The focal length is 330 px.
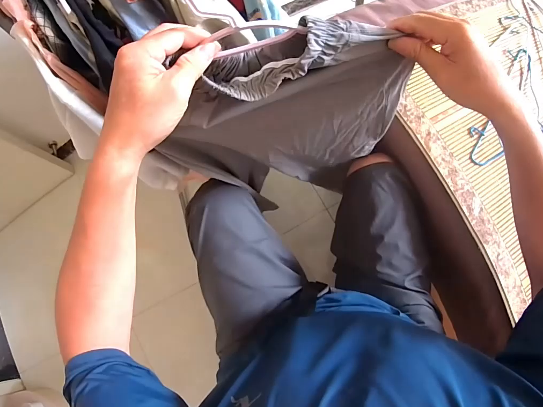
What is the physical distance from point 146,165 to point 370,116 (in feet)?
1.185

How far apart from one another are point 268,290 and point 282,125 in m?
0.308

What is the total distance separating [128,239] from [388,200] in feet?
1.441

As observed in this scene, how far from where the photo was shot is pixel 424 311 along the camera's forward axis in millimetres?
514

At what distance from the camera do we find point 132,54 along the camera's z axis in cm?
22.6

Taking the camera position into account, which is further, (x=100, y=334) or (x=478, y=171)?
(x=478, y=171)

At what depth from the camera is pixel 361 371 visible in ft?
0.868

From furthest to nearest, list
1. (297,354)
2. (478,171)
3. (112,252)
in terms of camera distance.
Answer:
(478,171), (297,354), (112,252)

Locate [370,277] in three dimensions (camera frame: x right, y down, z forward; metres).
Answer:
(0.178, 0.131, 0.560)

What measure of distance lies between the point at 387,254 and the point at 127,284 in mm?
423

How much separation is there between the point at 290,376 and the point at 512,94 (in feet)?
1.163

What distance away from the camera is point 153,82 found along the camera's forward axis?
0.239 meters

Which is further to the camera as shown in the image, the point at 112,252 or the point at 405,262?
the point at 405,262

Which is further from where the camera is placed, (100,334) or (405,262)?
(405,262)

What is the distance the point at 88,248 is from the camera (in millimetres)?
263

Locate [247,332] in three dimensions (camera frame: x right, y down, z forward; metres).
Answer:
(-0.038, 0.220, 0.534)

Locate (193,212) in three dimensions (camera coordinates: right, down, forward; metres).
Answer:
(-0.150, 0.018, 0.626)

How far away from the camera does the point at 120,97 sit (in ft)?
0.775

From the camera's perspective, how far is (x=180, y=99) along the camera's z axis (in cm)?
25.5

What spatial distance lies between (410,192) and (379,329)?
30.0 cm

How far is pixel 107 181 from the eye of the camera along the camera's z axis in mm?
252

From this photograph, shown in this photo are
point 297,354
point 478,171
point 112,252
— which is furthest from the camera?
point 478,171

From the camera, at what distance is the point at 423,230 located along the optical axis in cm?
56.5
